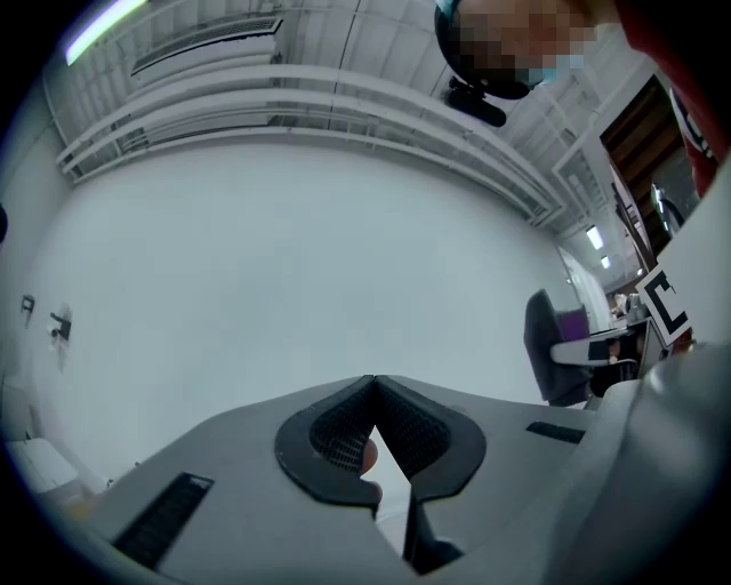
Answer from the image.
What's the z-distance of the spot at pixel (492, 301) from the camera in centimeters? Number only.
Answer: 82.7
What's the distance to the spot at pixel (386, 229) from the camera position in centimeters? Number only.
Answer: 80.4
farther from camera: the spot at pixel (283, 357) than the spot at pixel (451, 199)?
Answer: No.
Work out whether the spot at pixel (258, 345) or the spot at pixel (454, 286) is the more distant one.
Answer: spot at pixel (454, 286)
How far is the spot at pixel (525, 265) from where the picture was taken in centimeters? Number only.
Answer: 115.3
Compute the norm of the vector from the spot at pixel (454, 286) to the spot at pixel (386, 229). [centimeters] Number only.
Answer: 42.4
What distance is there between the spot at pixel (492, 301) and the spot at pixel (258, 345) in centimeters? Number only.
Answer: 107.5
